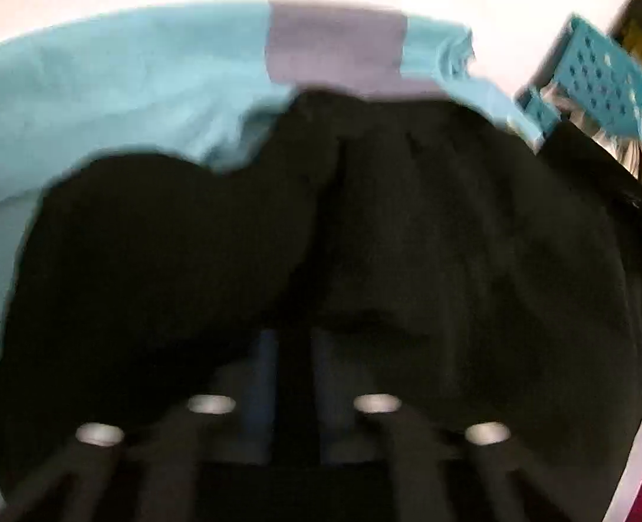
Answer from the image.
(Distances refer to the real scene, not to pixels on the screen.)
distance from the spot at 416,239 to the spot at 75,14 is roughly 0.256 m
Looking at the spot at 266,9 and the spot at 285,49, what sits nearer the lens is the spot at 266,9.
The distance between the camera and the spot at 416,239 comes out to 0.148 m.
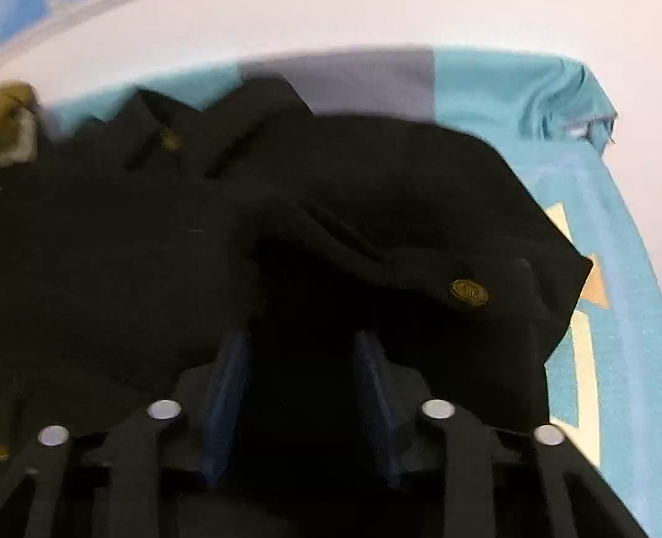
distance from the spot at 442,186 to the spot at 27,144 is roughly 0.445 m
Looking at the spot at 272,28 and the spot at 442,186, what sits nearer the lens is the spot at 442,186.
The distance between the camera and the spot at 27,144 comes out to 0.321 m.
